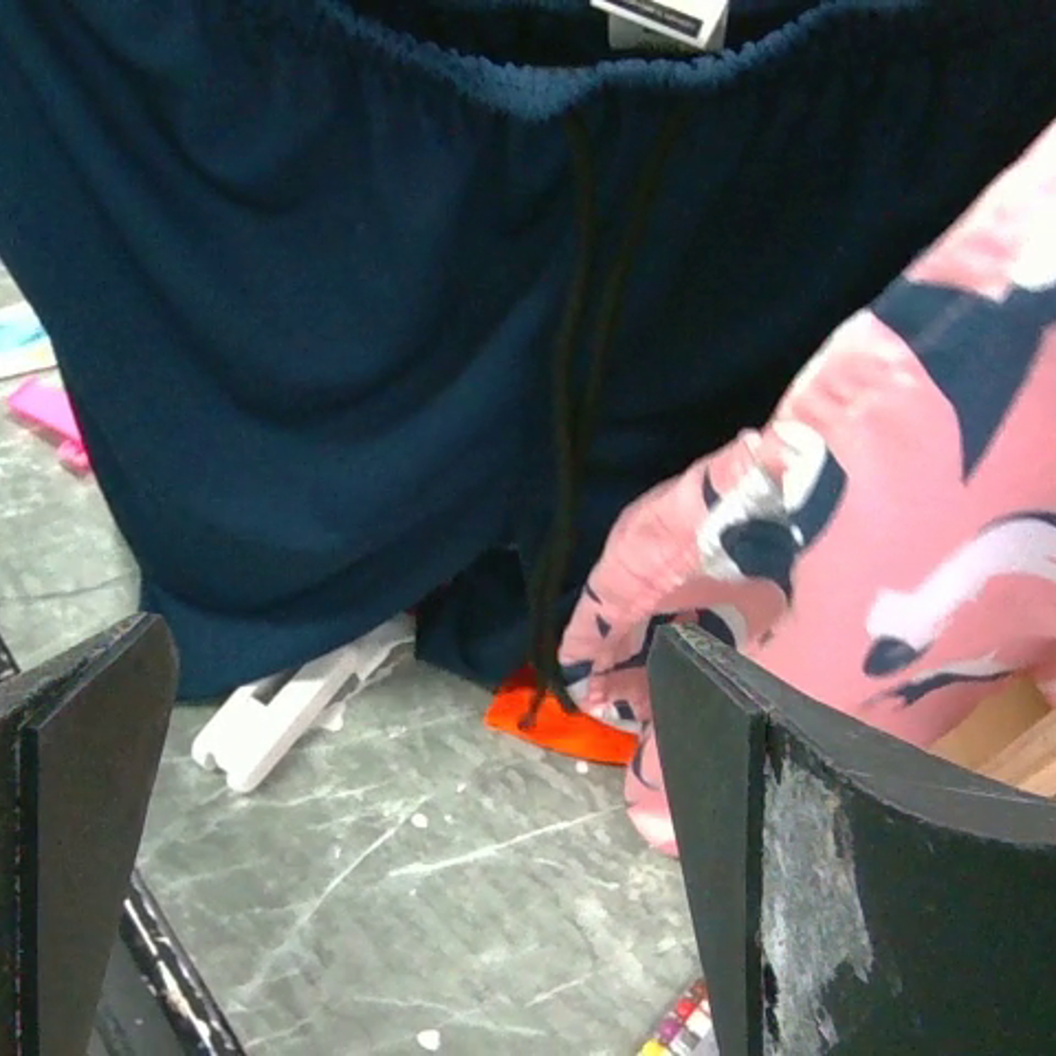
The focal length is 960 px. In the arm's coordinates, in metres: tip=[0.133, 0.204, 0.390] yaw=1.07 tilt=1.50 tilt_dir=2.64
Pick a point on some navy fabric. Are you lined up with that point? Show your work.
Navy fabric: pixel (265, 177)
Spot straight below the gripper: (448, 1027)
Offset right in the picture ≈ -0.051 m
Offset up in the picture ≈ 0.180 m
Picture right, in the arm's axes = (cos(yaw), sin(yaw)) = (cos(1.07), sin(1.07)) = (0.480, 0.877)
Picture up, in the arm's axes = (-sin(yaw), cos(yaw)) = (-0.877, 0.480)
Move = offset right * picture right + offset up * picture up = -0.051 * (0.480, 0.877) + 0.180 * (-0.877, 0.480) = (-0.182, 0.042) m
Goal = tip + move = (0.133, 0.204) + (-0.182, 0.042) = (-0.049, 0.246) m
Distance to move = sqrt((-0.182)^2 + 0.042^2) = 0.187 m
Lined up (within 0.02 m)? 0.187 >= 0.02, so no
